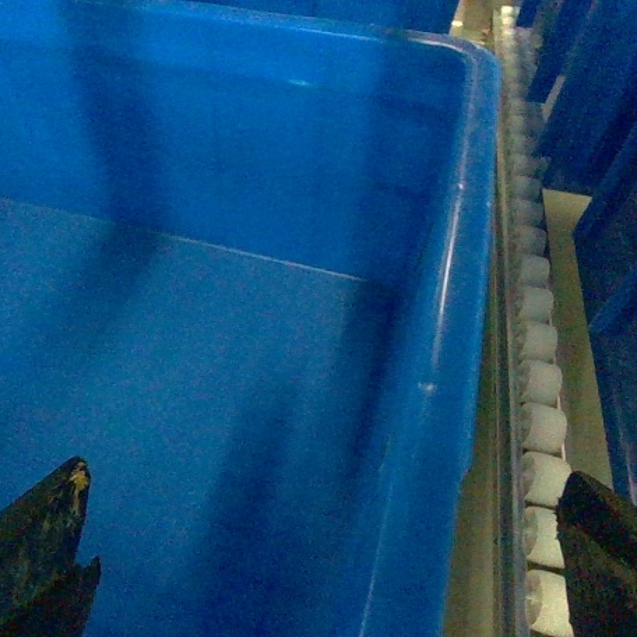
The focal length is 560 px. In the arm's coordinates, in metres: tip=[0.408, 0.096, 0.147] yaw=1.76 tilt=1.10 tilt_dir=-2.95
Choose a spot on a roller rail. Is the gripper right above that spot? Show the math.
Roller rail: pixel (539, 379)
Going straight down, the gripper lands at: (282, 611)
Gap right in the picture ≈ 0.168 m
Gap up in the picture ≈ 0.144 m
Picture right, in the arm's axes = (cos(yaw), sin(yaw)) = (cos(1.76), sin(1.76)) = (-0.188, 0.982)
Picture up, in the arm's axes = (-sin(yaw), cos(yaw)) = (-0.982, -0.188)
Move = gap right × picture right + gap up × picture up = 0.168 × (-0.188, 0.982) + 0.144 × (-0.982, -0.188) = (-0.173, 0.138) m
Goal = tip + move = (0.408, 0.096) + (-0.173, 0.138) = (0.235, 0.234) m
Length of the move = √((-0.173)² + 0.138²) = 0.221 m
Lined up (within 0.02 m)? 0.221 ≥ 0.02, so no
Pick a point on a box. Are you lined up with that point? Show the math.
Box: pixel (157, 351)
Going straight down, the gripper lands at: (282, 611)
Gap right in the picture ≈ -0.076 m
Gap up in the picture ≈ 0.146 m
Picture right, in the arm's axes = (cos(yaw), sin(yaw)) = (cos(1.76), sin(1.76)) = (-0.188, 0.982)
Picture up, in the arm's axes = (-sin(yaw), cos(yaw)) = (-0.982, -0.188)
Move = gap right × picture right + gap up × picture up = -0.076 × (-0.188, 0.982) + 0.146 × (-0.982, -0.188) = (-0.129, -0.102) m
Goal = tip + move = (0.408, 0.096) + (-0.129, -0.102) = (0.279, -0.006) m
Length of the move = √((-0.129)² + (-0.102)²) = 0.164 m
Lined up (within 0.02 m)? 0.164 ≥ 0.02, so no
